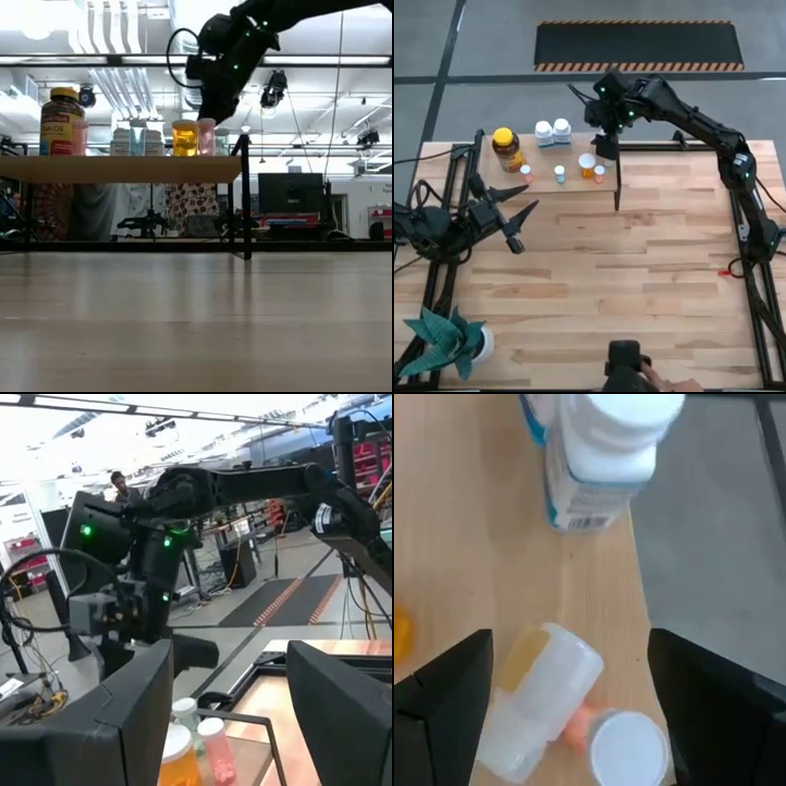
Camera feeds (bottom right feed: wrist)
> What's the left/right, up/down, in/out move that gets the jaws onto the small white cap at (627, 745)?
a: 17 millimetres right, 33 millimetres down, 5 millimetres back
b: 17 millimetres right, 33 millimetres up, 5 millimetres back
a: 17 millimetres right, 33 millimetres down, 5 millimetres back
